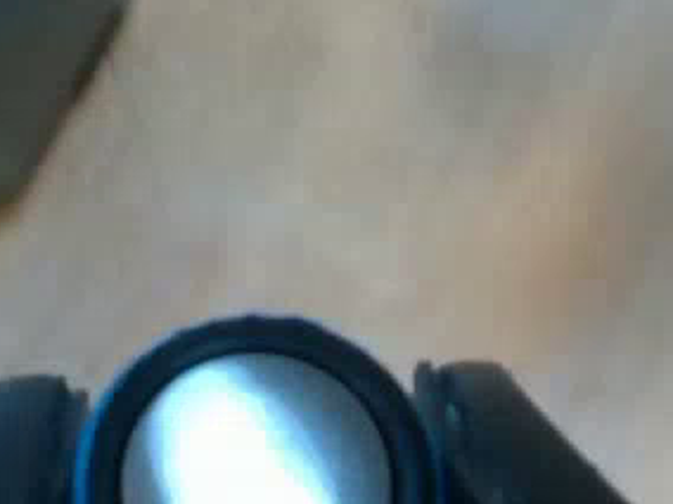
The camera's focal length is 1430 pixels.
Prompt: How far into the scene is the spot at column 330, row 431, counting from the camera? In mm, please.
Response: 98 mm

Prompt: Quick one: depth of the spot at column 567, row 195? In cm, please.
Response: 33.6 cm

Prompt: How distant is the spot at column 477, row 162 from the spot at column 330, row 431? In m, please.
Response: 0.247 m

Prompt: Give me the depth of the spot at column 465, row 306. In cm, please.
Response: 32.1 cm

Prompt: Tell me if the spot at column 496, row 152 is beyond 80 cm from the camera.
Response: nope

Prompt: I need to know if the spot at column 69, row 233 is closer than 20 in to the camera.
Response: yep

